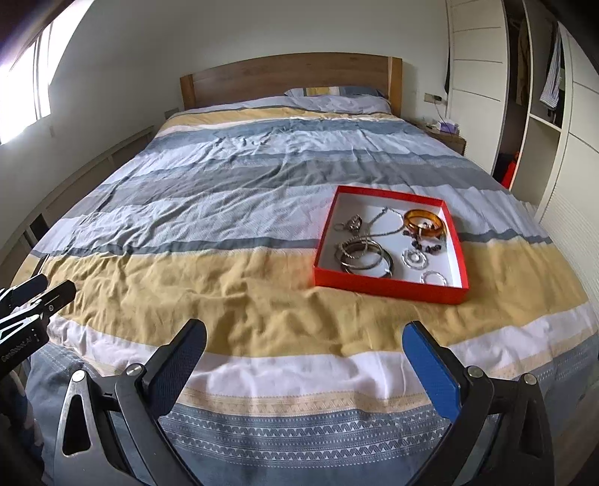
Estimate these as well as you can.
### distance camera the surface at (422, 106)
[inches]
roughly 60.2 inches

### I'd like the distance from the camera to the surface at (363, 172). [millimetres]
roughly 534 millimetres

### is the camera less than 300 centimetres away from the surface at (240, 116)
yes

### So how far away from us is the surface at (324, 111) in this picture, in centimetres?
roughly 132.1 centimetres

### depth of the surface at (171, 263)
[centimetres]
roughly 33.0 centimetres

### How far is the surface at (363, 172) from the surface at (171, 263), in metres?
roughly 0.469 metres

